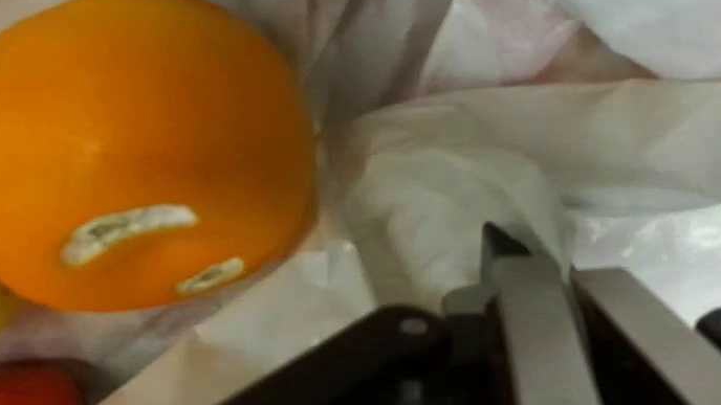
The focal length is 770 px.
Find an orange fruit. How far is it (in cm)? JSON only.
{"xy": [129, 148], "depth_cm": 14.1}
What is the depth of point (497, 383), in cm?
10.4
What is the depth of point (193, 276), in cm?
16.5
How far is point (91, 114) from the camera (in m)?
0.140
